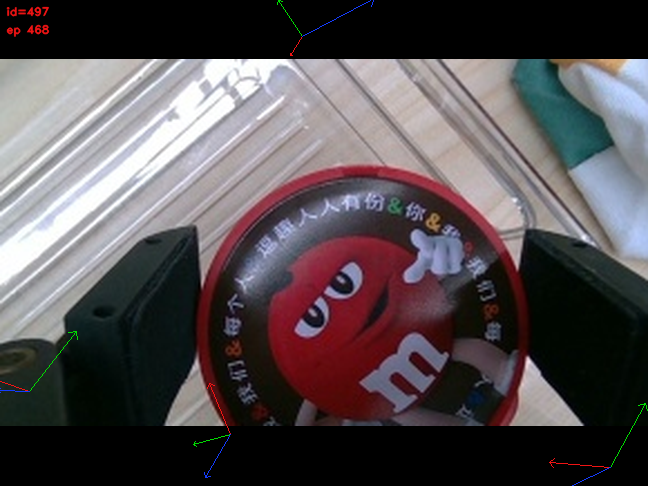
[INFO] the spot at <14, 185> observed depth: 6.8 inches
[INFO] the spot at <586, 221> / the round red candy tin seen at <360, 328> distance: 5.2 inches
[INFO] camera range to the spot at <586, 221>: 6.9 inches
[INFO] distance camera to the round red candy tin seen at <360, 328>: 3.2 inches
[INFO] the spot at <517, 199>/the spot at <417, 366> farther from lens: The spot at <517, 199>
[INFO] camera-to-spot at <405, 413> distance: 3.2 inches
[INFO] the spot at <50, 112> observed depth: 6.9 inches
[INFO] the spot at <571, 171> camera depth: 6.6 inches
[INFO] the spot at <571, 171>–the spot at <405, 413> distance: 4.9 inches
